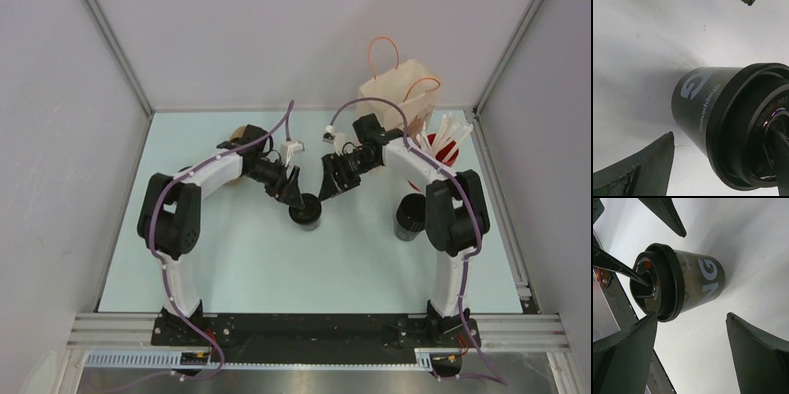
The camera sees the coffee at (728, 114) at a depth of 5.2 in.
